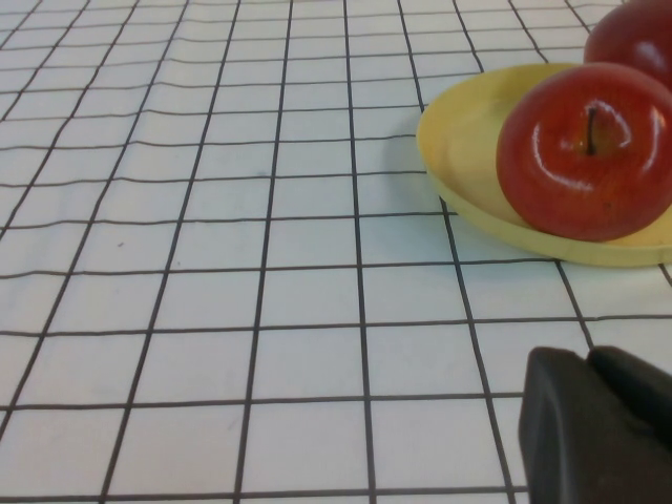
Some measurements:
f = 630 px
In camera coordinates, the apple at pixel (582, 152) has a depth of 0.267 m.
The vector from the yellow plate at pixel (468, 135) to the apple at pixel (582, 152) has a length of 0.124 m.
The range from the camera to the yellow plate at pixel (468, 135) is 0.385 m.
